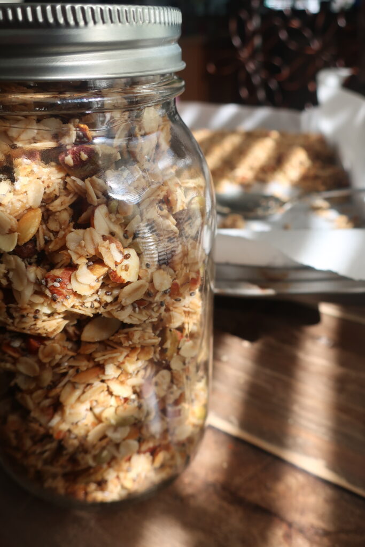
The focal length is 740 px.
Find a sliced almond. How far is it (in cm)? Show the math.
Position in the image: (100, 329)
Endpoints: (81, 337), (119, 321)
Apparent size = √((119 - 81)² + (337 - 321)²) = 41 px
Real size ≈ 1.6 cm
Depth = focal length · real size / apparent size = 740 · 1.6 / 41 = 28.9 cm
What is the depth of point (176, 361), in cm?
30.1
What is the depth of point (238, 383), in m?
0.357
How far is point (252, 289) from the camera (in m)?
0.378
